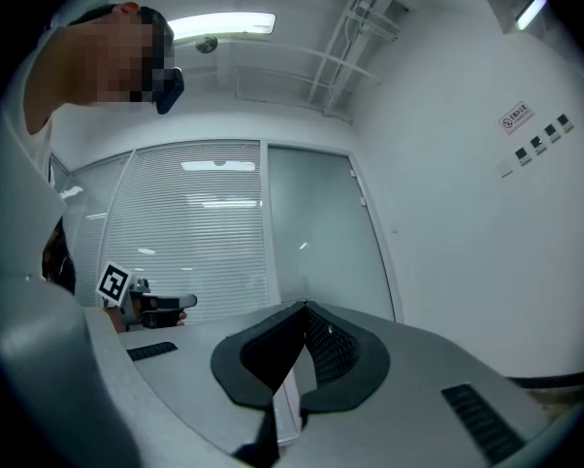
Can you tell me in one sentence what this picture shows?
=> A fisheye view from a gripper with dark jaws shows a white room with a frosted glass door, window blinds and a person with a blurred face leaning in at the left, near a device bearing a black-and-white square marker.
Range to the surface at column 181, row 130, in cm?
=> 98.7 cm
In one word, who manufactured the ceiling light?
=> Unknown
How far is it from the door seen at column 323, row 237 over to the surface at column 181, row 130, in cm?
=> 155.8 cm
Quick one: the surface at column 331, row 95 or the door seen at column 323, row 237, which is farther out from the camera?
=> the surface at column 331, row 95
